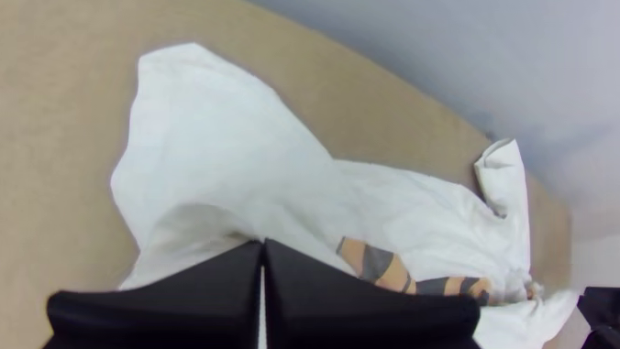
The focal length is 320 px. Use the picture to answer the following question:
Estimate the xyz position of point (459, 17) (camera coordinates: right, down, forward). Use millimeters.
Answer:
(159, -156, 271)

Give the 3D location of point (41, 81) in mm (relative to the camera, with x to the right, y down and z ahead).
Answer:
(-196, -69, 164)

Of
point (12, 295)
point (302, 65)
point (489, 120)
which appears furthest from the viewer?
point (489, 120)

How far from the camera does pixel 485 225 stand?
1.122 ft

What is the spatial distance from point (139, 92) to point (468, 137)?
37.8cm

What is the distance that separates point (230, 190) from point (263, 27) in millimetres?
161

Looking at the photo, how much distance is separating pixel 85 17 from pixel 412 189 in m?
0.333

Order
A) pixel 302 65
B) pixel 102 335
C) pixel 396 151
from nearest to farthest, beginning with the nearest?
pixel 102 335 < pixel 302 65 < pixel 396 151

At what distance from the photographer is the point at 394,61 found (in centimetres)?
34.8

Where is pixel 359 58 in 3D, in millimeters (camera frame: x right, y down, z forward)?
(55, -120, 312)

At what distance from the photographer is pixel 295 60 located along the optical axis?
0.271m

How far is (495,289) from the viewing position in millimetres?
325

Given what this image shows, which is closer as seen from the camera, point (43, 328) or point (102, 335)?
point (102, 335)

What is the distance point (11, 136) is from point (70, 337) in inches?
8.40

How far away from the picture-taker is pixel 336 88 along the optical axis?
11.27 inches

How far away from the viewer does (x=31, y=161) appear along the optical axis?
0.507ft

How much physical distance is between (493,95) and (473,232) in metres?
0.189

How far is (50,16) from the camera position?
17.1 cm

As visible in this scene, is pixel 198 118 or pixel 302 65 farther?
pixel 302 65

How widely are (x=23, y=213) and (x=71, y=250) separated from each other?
45 millimetres

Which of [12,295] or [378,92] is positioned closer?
[12,295]

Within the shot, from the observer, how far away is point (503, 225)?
36.5cm

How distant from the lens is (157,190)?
0.182m
